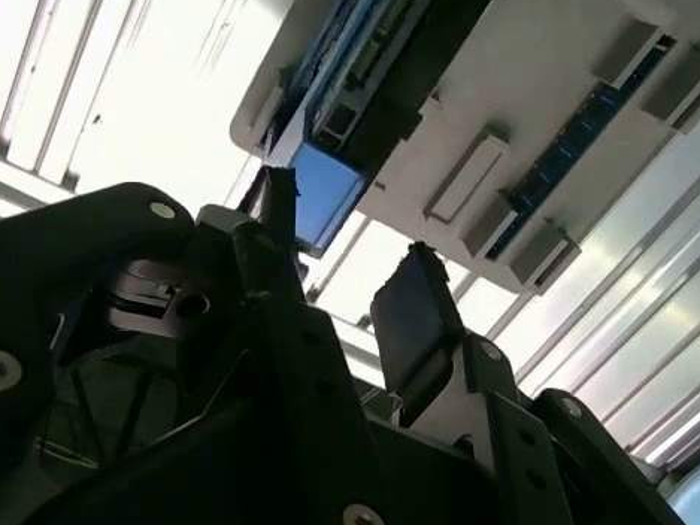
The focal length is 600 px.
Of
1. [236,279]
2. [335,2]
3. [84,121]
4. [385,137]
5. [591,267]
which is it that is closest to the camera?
[236,279]

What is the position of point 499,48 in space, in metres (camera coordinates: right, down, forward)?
(0.074, -0.107, 0.303)

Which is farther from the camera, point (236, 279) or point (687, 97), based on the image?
point (687, 97)

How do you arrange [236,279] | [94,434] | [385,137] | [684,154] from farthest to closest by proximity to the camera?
[94,434]
[684,154]
[385,137]
[236,279]

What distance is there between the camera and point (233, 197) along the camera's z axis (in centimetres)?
34.0

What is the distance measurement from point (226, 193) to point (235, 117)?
47 millimetres

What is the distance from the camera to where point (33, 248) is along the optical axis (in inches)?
3.16

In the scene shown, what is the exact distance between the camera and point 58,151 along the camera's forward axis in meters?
0.317

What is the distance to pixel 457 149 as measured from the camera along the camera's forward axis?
32.6 cm

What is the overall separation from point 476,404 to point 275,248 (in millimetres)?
46

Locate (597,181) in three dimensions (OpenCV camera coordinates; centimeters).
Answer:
(13.9, -4.6, 34.5)

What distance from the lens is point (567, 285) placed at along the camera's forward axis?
387mm

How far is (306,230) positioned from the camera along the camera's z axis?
6.98 inches

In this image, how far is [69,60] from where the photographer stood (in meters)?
0.296

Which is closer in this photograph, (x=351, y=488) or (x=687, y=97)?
(x=351, y=488)

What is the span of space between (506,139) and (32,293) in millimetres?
291

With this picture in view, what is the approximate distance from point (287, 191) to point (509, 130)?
0.722ft

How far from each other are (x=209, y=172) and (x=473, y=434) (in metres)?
0.266

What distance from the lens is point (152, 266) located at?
3.92 inches

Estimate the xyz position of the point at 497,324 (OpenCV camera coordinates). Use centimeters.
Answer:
(9.7, 4.1, 39.8)

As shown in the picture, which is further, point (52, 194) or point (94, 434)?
point (94, 434)

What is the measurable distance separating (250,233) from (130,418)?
1275mm

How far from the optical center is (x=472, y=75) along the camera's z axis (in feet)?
1.010
